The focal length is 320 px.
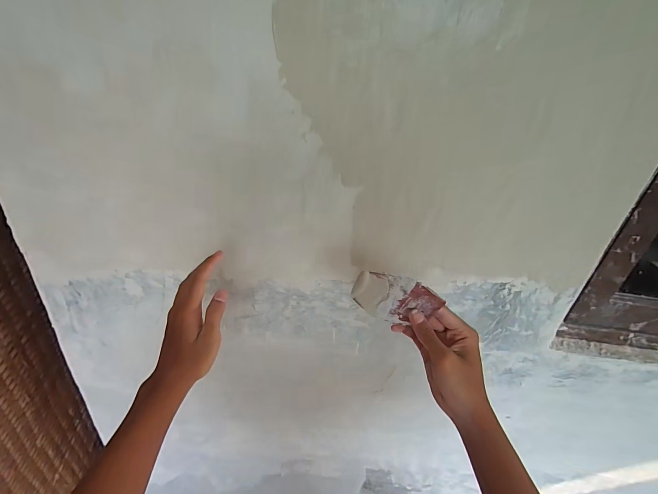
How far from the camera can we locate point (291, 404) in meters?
0.68

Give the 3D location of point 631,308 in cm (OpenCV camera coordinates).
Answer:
(51.2, 10.3, 54.9)

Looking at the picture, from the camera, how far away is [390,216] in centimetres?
45.7

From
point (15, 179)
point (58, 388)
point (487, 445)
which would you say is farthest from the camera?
point (58, 388)

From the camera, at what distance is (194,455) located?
786mm

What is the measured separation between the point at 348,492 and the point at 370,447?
187mm

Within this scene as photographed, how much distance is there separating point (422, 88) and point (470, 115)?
6.8 centimetres

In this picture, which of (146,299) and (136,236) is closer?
(136,236)

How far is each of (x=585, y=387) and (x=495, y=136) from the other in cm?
52.4

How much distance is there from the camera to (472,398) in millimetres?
339

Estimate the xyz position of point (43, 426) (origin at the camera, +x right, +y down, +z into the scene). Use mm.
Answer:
(-720, 452, 788)

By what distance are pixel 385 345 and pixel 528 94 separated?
0.42m

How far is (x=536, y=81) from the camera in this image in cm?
36.5

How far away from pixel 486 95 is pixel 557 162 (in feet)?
0.44

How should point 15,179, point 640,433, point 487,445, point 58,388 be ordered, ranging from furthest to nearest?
point 58,388
point 640,433
point 15,179
point 487,445

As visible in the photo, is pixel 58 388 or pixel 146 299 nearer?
pixel 146 299

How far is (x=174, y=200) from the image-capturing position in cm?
46.2

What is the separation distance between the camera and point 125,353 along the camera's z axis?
2.041 feet

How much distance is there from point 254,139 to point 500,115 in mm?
304

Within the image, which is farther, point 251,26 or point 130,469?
point 251,26

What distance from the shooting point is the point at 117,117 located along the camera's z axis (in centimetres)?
40.8

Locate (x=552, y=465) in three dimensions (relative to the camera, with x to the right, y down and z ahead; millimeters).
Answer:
(503, 491, 726)

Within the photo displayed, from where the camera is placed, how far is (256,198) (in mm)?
457
